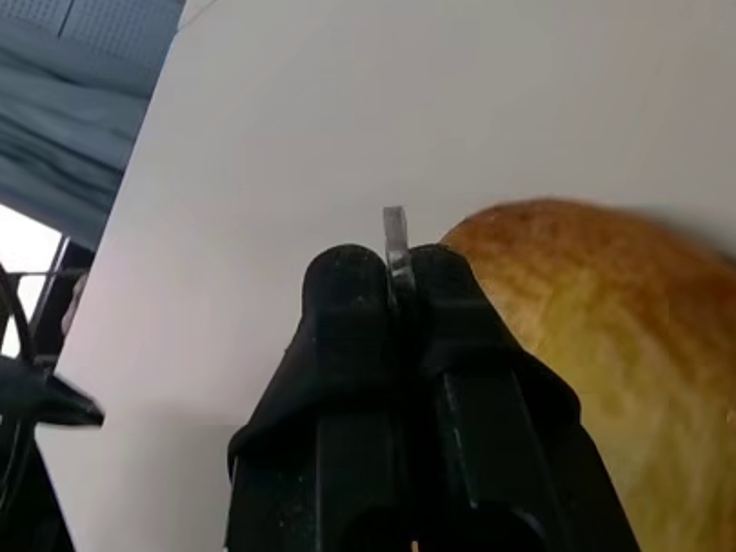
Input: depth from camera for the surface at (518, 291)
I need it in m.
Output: 0.153 m
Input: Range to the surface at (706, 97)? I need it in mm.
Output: 151 mm
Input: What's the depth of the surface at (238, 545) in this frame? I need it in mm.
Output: 62 mm
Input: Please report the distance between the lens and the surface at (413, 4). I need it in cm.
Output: 27.0 cm
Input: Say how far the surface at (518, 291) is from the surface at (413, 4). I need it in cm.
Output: 15.9 cm
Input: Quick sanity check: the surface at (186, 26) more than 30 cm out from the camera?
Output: Yes
